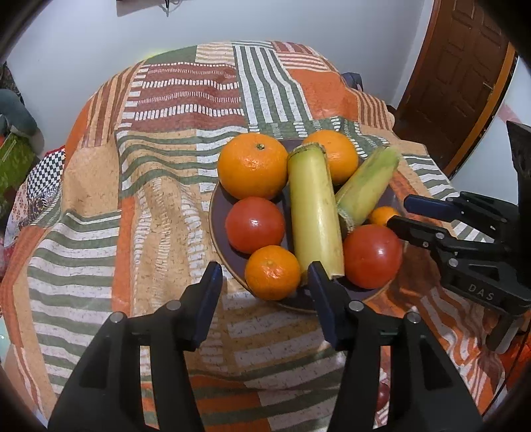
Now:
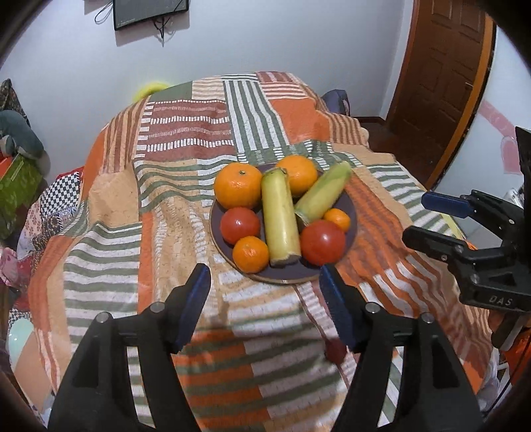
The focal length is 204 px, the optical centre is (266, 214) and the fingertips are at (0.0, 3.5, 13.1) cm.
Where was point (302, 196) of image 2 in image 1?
[340, 187]
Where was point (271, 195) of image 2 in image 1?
[305, 182]
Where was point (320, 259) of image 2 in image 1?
[372, 281]
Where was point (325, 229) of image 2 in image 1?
[379, 237]
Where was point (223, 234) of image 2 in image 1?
[230, 236]
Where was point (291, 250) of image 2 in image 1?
[334, 268]
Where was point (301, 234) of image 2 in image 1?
[345, 243]
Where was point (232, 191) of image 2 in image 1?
[246, 172]
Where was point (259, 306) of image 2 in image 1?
[280, 343]
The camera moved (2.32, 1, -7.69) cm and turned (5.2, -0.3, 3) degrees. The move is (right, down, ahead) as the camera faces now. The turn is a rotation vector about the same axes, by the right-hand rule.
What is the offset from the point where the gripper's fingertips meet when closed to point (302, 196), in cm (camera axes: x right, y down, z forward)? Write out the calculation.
Same point in image 1: (340, 187)
Lens distortion: small
With the camera's turn undone = (340, 187) rotated by (-5.2, 0.3, -3) degrees = (340, 202)
Disparity in x = 340 - 302 = 38 px
Pixels from centre = 340 - 266 = 74 px
Depth = (focal length * move right - pixels from centre * move ahead) / disparity = (204 * 2.32 - 74 * (-7.69)) / 38 = (473.28 - (-569.06)) / 38 = 1042.34 / 38 = 27.4 cm
Right of the camera = (x - centre x) * depth / focal length = (302 - 266) * 27.4 / 204 = 4.8 cm
Down from the camera = (y - centre y) * depth / focal length = (196 - 214) * 27.4 / 204 = -2.4 cm
Offset = (right, down, depth) - fingertips = (4.8, -2.4, 27.4) - (0.0, 3.5, 13.1) = (4.8, -5.9, 14.3) cm
If I closed now, would that point be between the fingertips? no
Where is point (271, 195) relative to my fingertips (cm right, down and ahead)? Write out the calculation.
Same point in image 1: (305, 182)
Lens distortion: small
With the camera's turn undone = (305, 182) rotated by (-5.2, 0.3, -3) degrees = (304, 199)
Disparity in x = 304 - 271 = 33 px
Pixels from centre = 304 - 266 = 38 px
Depth = (focal length * move right - pixels from centre * move ahead) / disparity = (204 * 2.32 - 38 * (-7.69)) / 33 = (473.28 - (-292.22)) / 33 = 765.5 / 33 = 23.2 cm
Right of the camera = (x - centre x) * depth / focal length = (271 - 266) * 23.2 / 204 = 0.6 cm
Down from the camera = (y - centre y) * depth / focal length = (195 - 214) * 23.2 / 204 = -2.2 cm
Offset = (right, down, depth) - fingertips = (0.6, -2.2, 23.2) - (0.0, 3.5, 13.1) = (0.6, -5.7, 10.1) cm
If I closed now, would that point be between the fingertips? no
